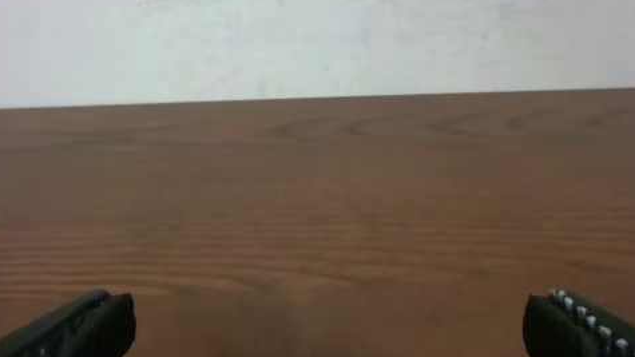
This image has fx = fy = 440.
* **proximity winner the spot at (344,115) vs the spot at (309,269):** spot at (309,269)
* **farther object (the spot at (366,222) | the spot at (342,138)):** spot at (342,138)
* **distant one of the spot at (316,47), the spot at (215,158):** spot at (316,47)
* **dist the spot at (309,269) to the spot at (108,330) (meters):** 0.251
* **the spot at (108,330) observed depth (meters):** 0.093
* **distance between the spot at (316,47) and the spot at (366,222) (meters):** 0.287
